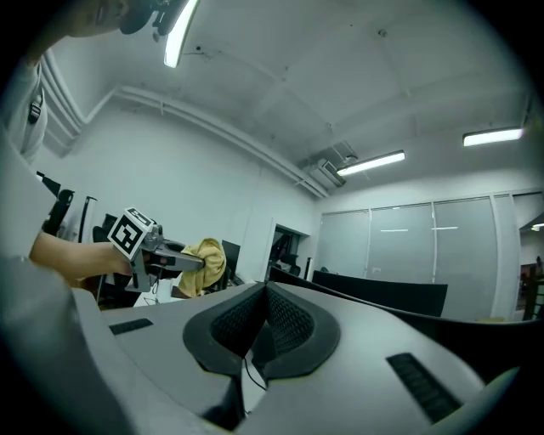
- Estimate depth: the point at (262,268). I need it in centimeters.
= 240.1
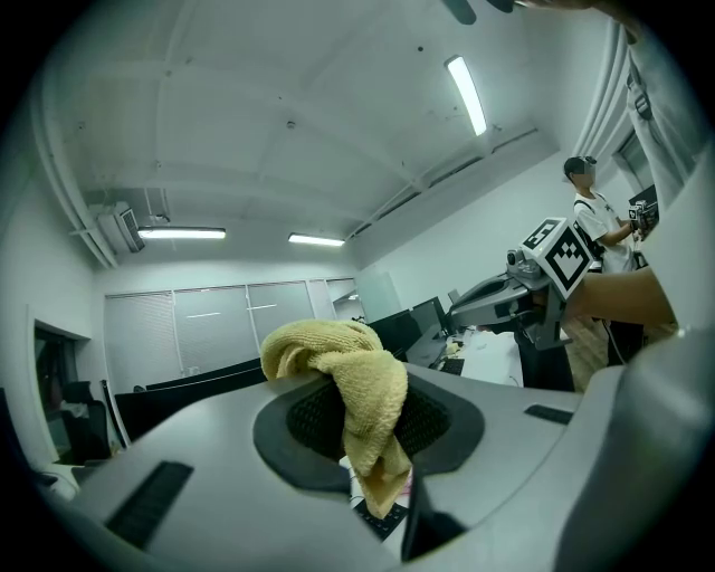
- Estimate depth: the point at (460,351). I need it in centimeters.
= 114.2
